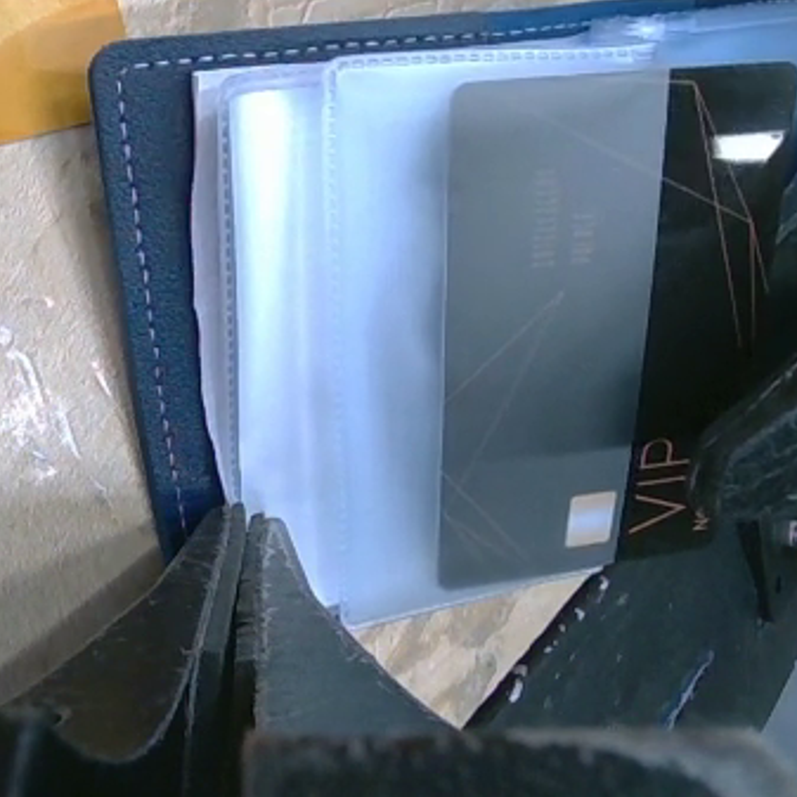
Give the along-axis distance from the fingertip plane to the card holder located at (143,280).
1.8 cm
Is the card holder located at (143,280) right of the gripper or left of it?
1) left
2) right
1
